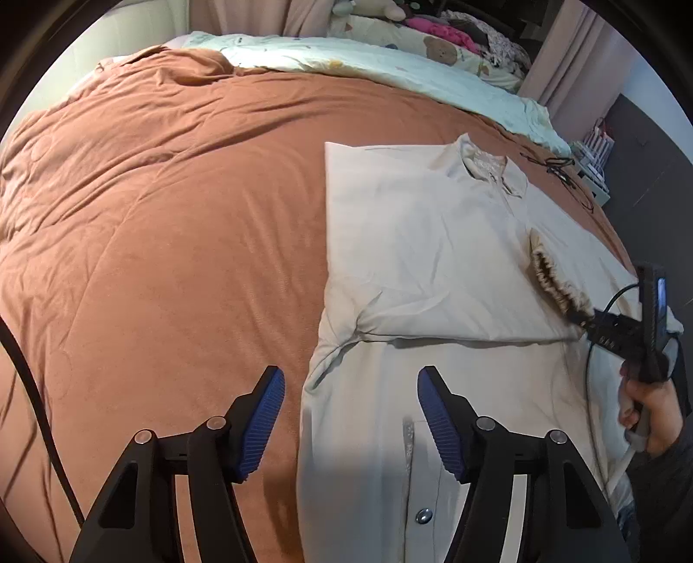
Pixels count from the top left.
the rust-brown quilt at pixel 173,243 camera distance ... 229 millimeters.
the metal snap at pixel 422,514 camera distance ... 144 millimeters.
the cream button-front jacket at pixel 432,243 camera distance ... 280 millimeters.
point 209,307 camera distance ... 208 millimeters.
point 480,221 camera distance ... 324 millimeters.
point 448,249 camera distance ... 282 millimeters.
